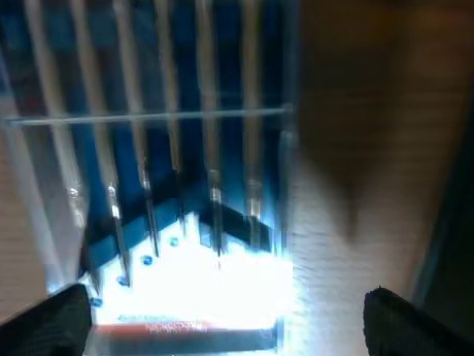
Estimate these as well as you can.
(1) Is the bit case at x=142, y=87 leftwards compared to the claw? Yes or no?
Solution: yes
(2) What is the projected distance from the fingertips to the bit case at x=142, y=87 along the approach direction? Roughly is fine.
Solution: 2 centimeters more.
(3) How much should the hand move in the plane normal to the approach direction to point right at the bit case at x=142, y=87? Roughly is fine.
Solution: Shift 2 centimeters to the left and 6 centimeters up.
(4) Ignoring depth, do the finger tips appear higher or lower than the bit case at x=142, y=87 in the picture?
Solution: The finger tips are lower in the picture.
